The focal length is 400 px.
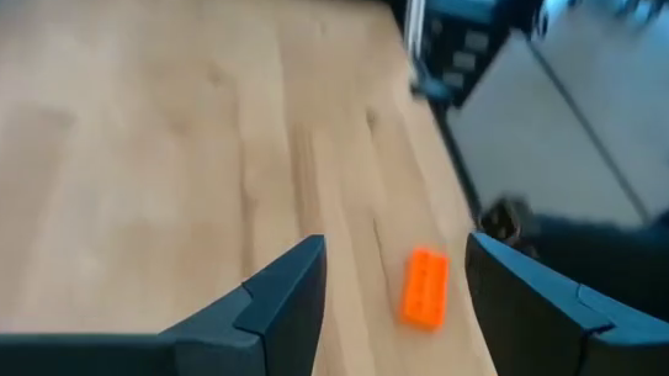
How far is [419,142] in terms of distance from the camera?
0.463m

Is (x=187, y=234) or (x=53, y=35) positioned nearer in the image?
(x=187, y=234)

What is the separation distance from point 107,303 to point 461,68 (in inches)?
26.73

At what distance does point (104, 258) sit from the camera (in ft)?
0.968

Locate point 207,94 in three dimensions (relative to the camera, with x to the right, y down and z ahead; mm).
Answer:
(-130, -97, 419)

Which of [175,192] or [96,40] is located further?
[96,40]

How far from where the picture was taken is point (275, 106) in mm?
434

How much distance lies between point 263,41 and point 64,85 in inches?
8.56

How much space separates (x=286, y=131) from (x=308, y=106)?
1.95 inches

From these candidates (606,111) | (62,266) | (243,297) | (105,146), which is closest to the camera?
(243,297)

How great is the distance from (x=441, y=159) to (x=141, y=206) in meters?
0.310

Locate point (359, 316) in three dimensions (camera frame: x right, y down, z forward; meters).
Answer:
(0.020, 0.102, 0.317)

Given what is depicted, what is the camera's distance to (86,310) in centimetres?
27.2

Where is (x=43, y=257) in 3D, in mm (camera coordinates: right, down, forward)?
(-201, 48, 285)

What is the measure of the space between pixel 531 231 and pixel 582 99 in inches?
104.59

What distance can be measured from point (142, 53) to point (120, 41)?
28 mm

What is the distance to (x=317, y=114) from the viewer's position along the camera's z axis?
0.445m

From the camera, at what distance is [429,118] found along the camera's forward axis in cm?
49.4

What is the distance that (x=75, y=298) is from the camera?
10.80 inches

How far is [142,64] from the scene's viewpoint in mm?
419

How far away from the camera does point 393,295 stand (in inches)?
13.19

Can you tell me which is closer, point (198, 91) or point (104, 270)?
point (104, 270)

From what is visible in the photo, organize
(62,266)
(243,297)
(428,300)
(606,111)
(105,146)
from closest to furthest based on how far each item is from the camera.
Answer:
(243,297)
(62,266)
(428,300)
(105,146)
(606,111)
